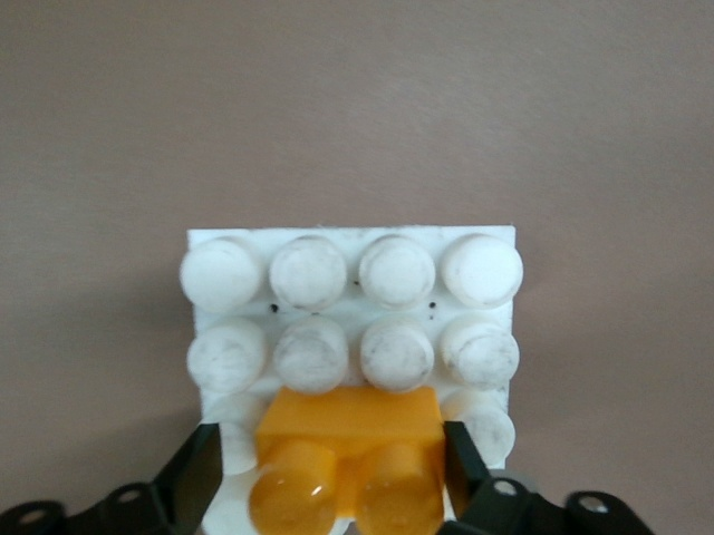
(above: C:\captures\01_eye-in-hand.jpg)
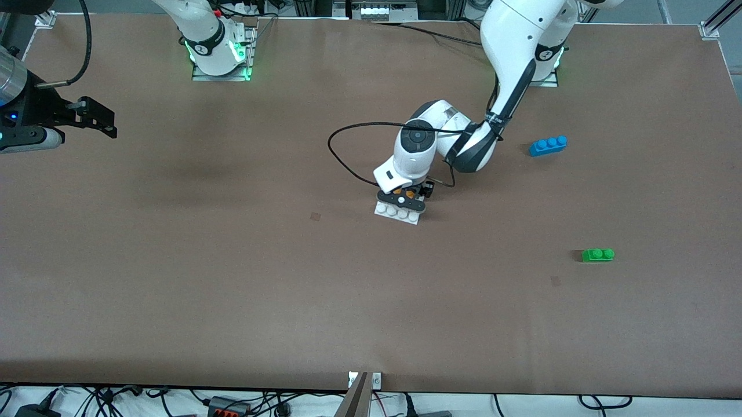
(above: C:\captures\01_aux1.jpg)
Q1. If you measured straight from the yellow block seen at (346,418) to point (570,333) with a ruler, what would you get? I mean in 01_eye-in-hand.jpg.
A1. About 0.102 m.

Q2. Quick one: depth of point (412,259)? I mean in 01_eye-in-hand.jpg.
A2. About 0.149 m.

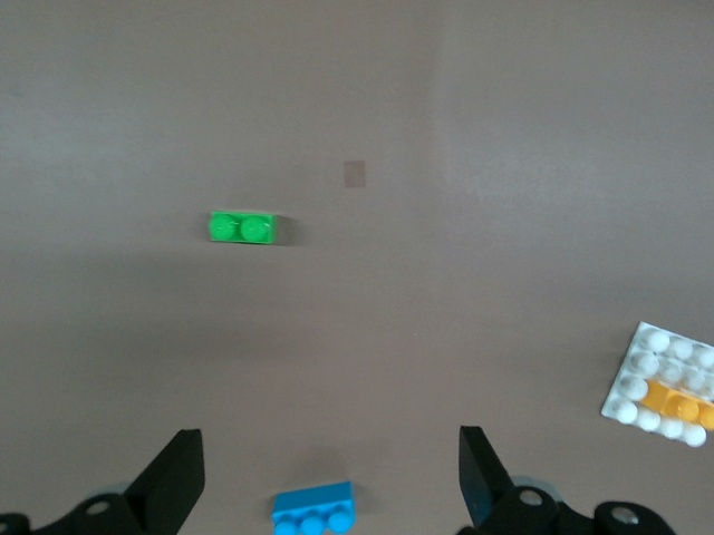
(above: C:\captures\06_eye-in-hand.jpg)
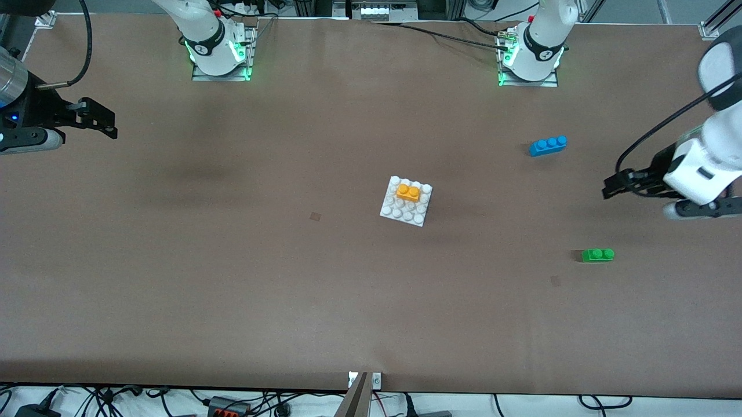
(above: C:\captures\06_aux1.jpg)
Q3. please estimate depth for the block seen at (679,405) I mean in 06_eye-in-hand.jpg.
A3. About 0.530 m.

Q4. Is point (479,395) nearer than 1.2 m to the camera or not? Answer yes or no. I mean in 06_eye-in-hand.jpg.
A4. Yes.

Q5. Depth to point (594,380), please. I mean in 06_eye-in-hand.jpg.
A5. About 0.538 m.

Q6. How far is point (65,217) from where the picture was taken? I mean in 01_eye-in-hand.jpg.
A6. About 0.167 m.

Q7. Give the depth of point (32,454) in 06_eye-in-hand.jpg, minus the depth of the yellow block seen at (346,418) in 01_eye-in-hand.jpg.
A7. 0.384 m.

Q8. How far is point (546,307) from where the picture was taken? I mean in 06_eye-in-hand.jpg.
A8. About 0.522 m.

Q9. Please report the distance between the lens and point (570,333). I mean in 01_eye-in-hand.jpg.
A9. About 0.178 m.

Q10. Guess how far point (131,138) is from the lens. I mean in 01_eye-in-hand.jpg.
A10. About 0.163 m.

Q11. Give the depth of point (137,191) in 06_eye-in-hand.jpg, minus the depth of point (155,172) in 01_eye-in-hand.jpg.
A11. 0.318 m.

